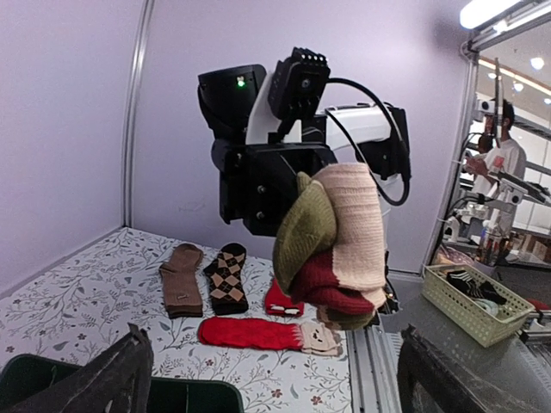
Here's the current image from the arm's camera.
> I need the actual distance from the spot at (436, 46) to the spot at (114, 61), not the on-screen one. Tell me briefly.
Estimated: 0.953 m.
> Depth estimate for the spot at (442, 158), please. Tell me briefly.
0.763 m, roughly.
> How far away from the viewer does the spot at (436, 46) sit? Answer in a sentence.
That's 0.683 m.
